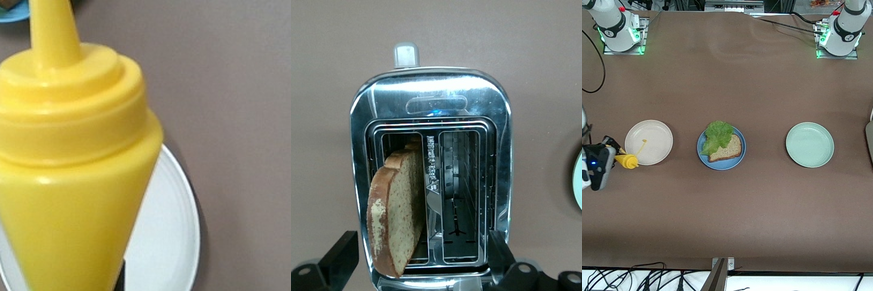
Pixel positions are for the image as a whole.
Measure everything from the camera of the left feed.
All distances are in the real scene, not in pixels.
Between point x=180, y=112 and point x=179, y=169, the distance is 5 cm.
From the lens, point x=8, y=98 is about 9 cm away.
Of point x=187, y=215 and point x=34, y=13, the camera is closer to point x=34, y=13.
